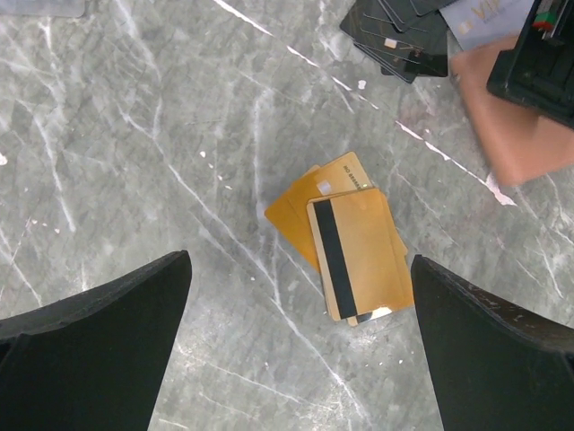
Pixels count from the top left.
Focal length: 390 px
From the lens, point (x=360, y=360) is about 28.1 cm away.
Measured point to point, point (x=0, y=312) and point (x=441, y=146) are 33.3 cm apart.
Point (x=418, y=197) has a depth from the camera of 28.7 cm.
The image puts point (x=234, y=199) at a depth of 28.1 cm.
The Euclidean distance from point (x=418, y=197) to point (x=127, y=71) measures 22.9 cm.
